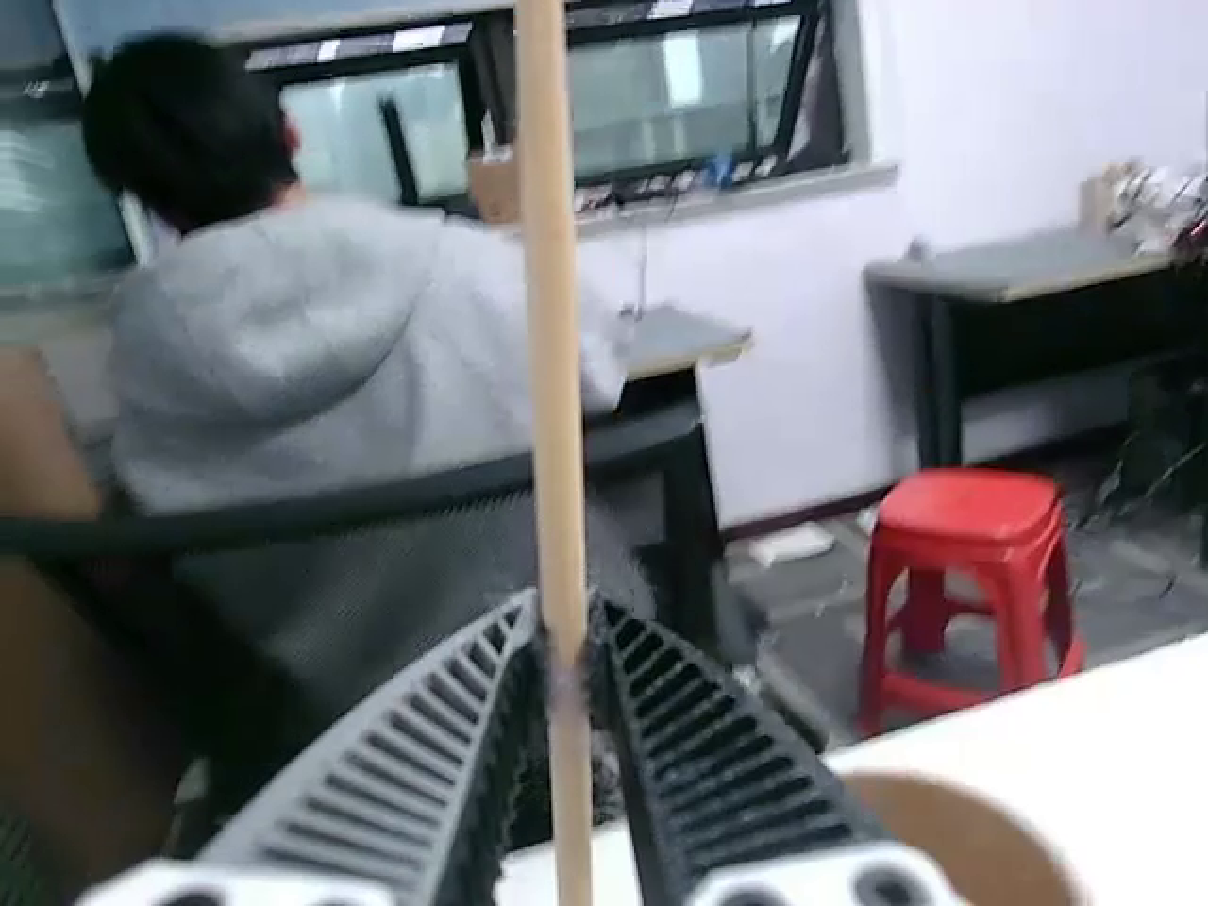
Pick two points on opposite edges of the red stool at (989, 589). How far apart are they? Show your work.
True size ~ 37.0 cm
Opposite edges: (866, 607), (1066, 578)
Size in the image = sqrt((1066 - 866)**2 + (607 - 578)**2) = 202 px
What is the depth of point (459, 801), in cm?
8.8
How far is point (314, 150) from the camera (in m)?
2.041
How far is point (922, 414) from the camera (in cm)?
223.9
